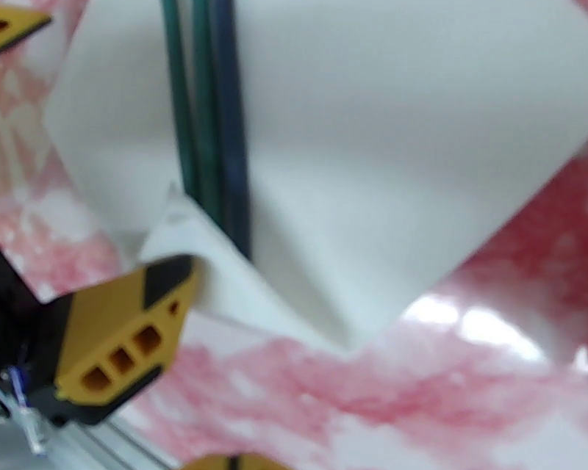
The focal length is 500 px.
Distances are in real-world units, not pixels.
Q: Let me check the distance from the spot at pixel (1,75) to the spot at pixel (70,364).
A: 24.5 centimetres.
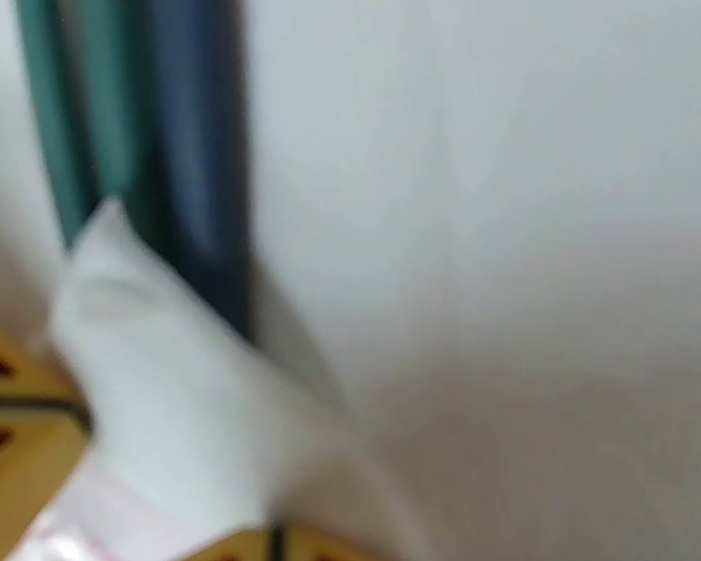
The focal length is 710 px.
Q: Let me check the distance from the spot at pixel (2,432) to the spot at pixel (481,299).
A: 7.8 centimetres.
